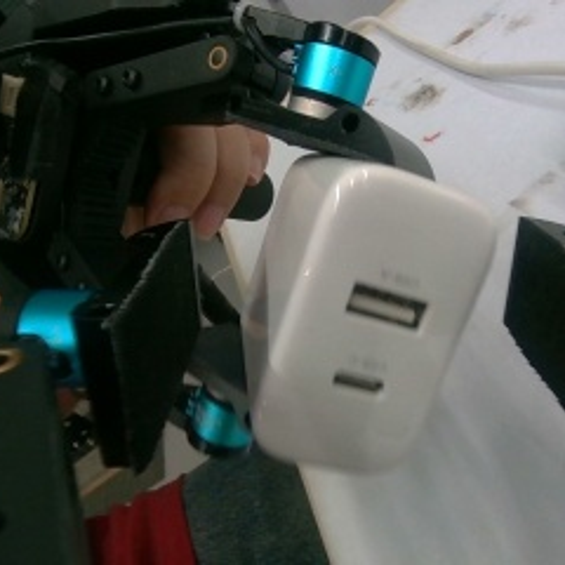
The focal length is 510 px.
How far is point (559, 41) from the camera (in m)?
0.294
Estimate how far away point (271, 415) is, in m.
0.089
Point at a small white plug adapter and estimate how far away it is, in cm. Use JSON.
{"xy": [377, 250], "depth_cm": 8.0}
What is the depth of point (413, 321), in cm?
8.5
